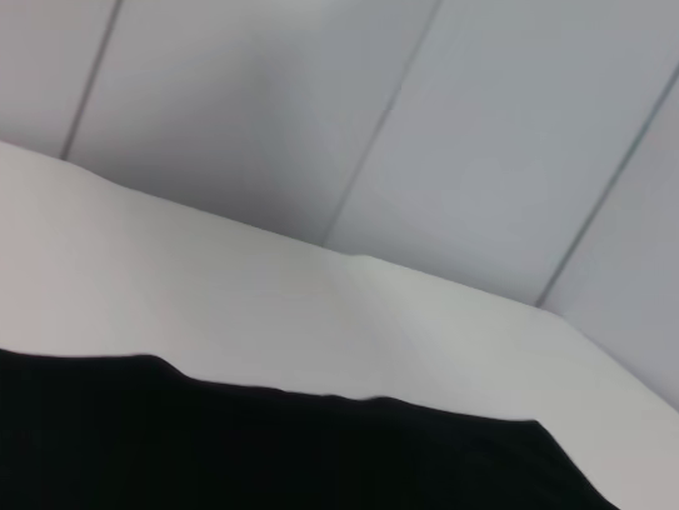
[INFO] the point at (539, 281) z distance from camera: 121 centimetres
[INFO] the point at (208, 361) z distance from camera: 57 centimetres
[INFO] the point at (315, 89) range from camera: 94 centimetres
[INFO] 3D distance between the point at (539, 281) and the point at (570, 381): 30 centimetres
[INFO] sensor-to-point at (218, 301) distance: 68 centimetres
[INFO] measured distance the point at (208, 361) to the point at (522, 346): 53 centimetres
